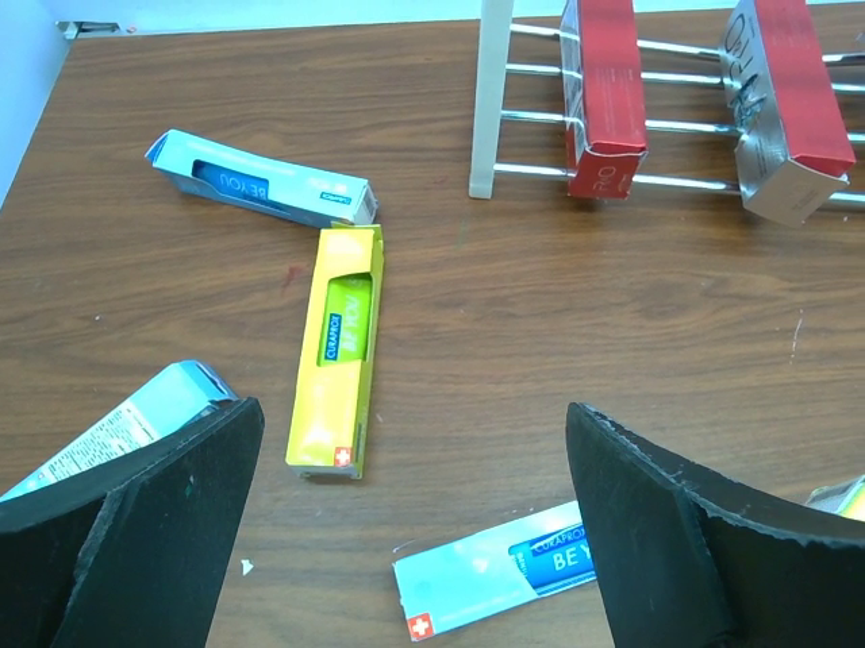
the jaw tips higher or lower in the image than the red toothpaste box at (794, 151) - Lower.
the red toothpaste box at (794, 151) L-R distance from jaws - Right: 22.7 cm.
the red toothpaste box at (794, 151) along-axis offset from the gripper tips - 21.3 cm.
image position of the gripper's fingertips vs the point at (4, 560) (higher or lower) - Higher.
